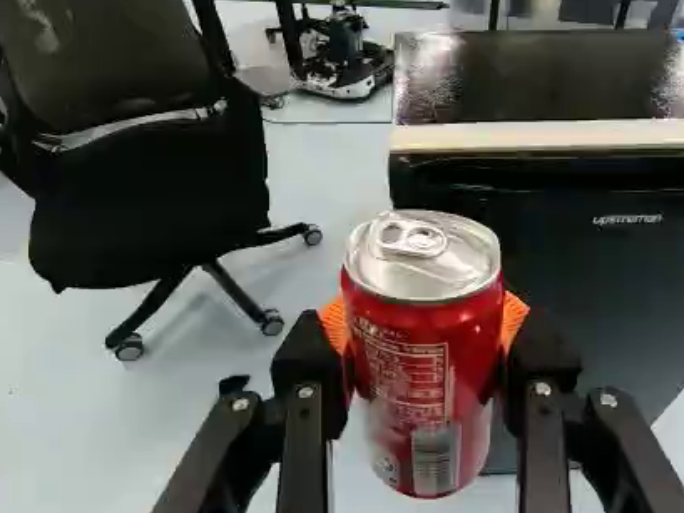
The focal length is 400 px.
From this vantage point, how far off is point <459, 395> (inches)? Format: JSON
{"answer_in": 5.2}
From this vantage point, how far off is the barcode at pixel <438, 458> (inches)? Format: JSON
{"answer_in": 5.9}
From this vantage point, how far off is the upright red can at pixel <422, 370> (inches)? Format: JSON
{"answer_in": 4.9}
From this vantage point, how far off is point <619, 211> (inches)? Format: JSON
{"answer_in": 13.5}
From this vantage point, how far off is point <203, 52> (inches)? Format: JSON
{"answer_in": 36.9}
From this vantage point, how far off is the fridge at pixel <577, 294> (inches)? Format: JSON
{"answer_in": 17.2}
